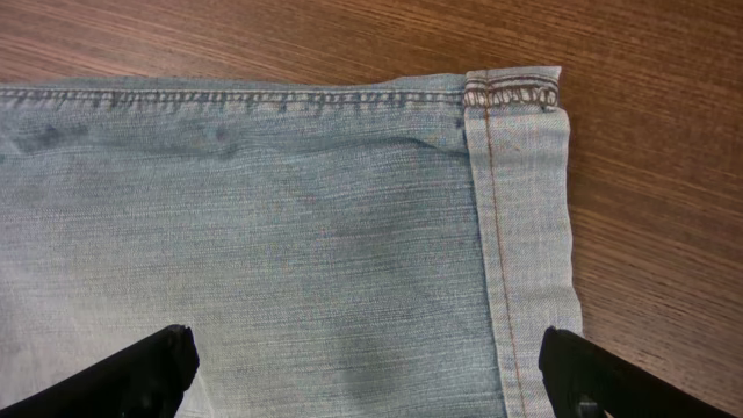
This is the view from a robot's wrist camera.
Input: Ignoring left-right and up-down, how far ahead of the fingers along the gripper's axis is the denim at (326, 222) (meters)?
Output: Estimated 0.078m.
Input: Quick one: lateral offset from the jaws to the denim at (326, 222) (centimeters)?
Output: Approximately 1.9cm left.
